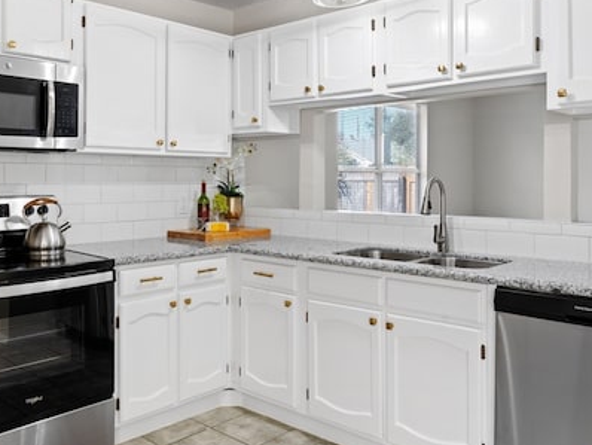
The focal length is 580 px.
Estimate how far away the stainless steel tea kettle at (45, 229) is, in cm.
276.6
